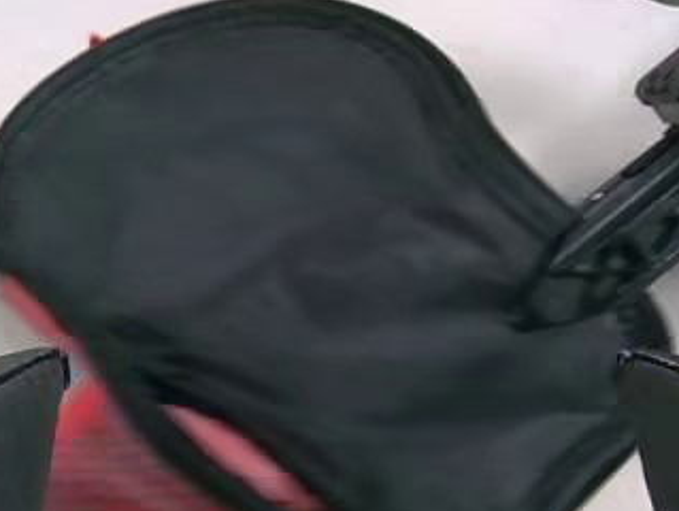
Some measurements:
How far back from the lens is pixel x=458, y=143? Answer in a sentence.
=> Along the camera's viewing axis, pixel x=458, y=143 is 33.8 cm out.
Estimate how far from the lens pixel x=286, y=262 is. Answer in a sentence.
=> Along the camera's viewing axis, pixel x=286, y=262 is 29.2 cm out.
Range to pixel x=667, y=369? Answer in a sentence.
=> By my estimate, pixel x=667, y=369 is 9.8 cm from the camera.
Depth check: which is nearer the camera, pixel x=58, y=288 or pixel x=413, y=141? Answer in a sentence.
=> Of pixel x=58, y=288 and pixel x=413, y=141, nearest the camera position is pixel x=58, y=288.
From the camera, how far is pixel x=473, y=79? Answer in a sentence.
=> Pixel x=473, y=79 sits 38.4 cm from the camera.
